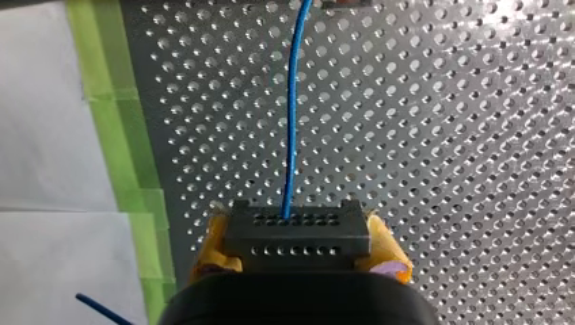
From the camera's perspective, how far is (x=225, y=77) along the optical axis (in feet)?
1.23

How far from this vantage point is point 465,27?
0.34 metres

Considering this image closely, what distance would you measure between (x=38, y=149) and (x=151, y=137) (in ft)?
0.40

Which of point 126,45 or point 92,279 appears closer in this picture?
point 126,45

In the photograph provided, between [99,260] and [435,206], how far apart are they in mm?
369

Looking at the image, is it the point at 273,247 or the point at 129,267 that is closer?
the point at 273,247

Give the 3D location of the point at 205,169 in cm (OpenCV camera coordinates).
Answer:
(-8.4, -0.4, 40.8)

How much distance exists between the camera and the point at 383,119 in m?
0.38

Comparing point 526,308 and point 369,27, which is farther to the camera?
point 526,308

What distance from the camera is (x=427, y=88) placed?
362 millimetres

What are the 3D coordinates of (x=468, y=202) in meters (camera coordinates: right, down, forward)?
(0.174, 0.028, 0.398)

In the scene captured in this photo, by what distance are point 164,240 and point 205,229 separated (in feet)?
0.16

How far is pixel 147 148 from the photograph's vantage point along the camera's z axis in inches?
15.92

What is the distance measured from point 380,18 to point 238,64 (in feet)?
0.42

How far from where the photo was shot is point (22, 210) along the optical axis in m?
0.45

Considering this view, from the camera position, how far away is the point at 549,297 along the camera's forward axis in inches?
16.83

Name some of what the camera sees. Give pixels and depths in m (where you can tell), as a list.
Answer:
- black connector (299, 237): 0.117 m
- blue cable (292, 122)

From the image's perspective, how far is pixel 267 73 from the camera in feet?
1.21
